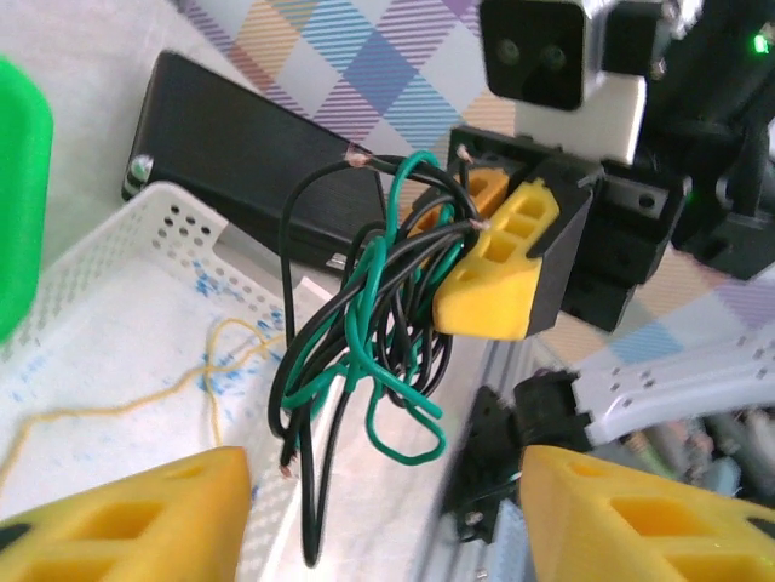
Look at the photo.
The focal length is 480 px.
the white basket seen at 125,312 offset left or right of the fingertips: 0.214 meters left
the white basket seen at 125,312 camera distance: 0.397 meters
gripper approach offset of the green basket seen at 26,112: 0.292 meters
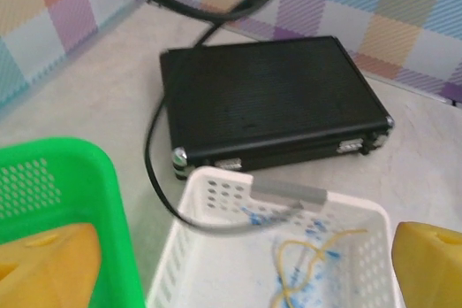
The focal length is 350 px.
the white basket seen at 210,279 offset left or right of the fingertips: 0.035 meters left
the white basket seen at 210,279 camera distance: 0.374 meters
gripper approach offset of the black case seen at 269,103: 0.356 meters
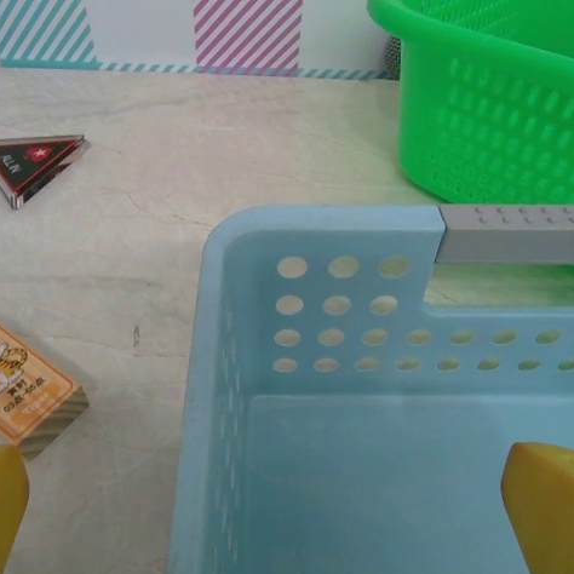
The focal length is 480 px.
the green basket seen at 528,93 offset left or right of the fingertips: 0.104 meters right
the green basket camera distance: 0.182 meters
